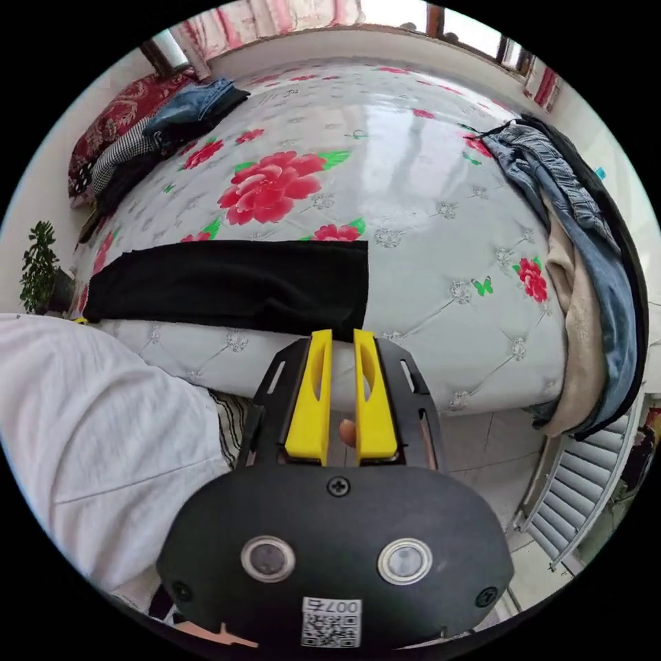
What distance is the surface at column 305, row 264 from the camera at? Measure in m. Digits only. 0.359
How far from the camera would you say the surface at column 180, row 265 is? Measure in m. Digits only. 0.400
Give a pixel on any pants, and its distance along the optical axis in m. column 234, row 282, 0.371 metres
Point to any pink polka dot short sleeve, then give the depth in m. Not in the image.
